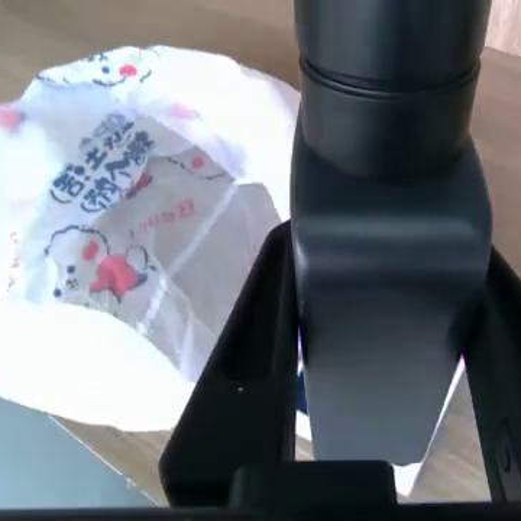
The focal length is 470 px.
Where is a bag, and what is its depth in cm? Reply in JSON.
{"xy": [103, 197], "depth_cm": 42.1}
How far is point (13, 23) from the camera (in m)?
0.59
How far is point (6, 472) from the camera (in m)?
1.08
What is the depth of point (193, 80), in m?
0.39
